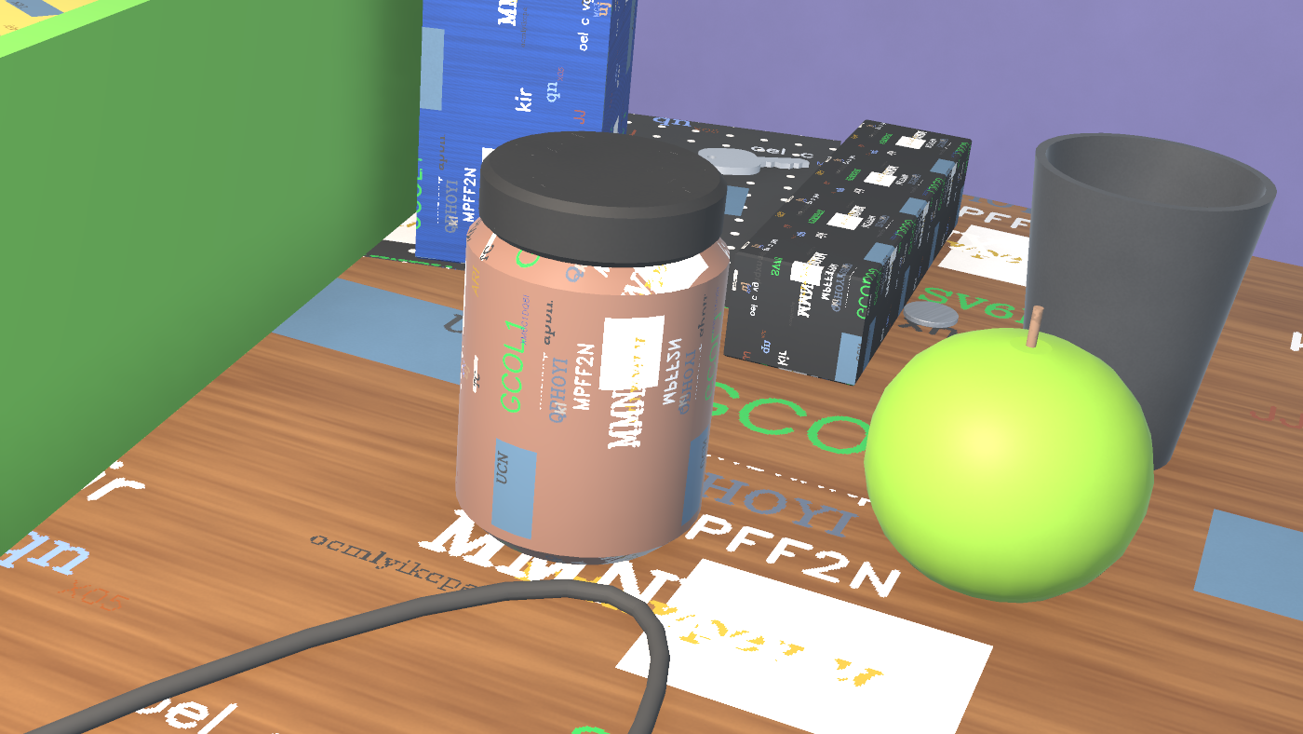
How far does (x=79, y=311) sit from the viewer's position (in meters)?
0.420

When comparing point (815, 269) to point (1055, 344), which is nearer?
point (1055, 344)

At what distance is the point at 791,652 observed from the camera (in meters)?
0.400

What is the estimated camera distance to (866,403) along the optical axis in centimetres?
52.7

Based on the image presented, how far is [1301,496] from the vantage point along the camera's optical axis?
1.629ft

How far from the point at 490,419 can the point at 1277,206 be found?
0.707 meters

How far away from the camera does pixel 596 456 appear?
1.333 ft

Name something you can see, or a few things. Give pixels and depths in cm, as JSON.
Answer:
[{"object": "coin", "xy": [931, 314], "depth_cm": 59.3}, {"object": "jar", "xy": [590, 344], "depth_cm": 39.3}]

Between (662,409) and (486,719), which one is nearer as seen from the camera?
(486,719)

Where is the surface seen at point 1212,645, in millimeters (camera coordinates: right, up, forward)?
(140, -70, 419)

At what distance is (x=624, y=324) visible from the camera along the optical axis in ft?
1.286

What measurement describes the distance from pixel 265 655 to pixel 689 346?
12.2cm

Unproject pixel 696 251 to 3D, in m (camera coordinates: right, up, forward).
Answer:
(0.011, 0.027, 0.398)

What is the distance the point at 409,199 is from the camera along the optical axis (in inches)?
25.00

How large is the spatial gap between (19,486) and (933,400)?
22.4cm

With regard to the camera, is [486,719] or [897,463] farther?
[897,463]

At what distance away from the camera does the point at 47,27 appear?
394 millimetres

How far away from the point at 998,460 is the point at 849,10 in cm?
69.4
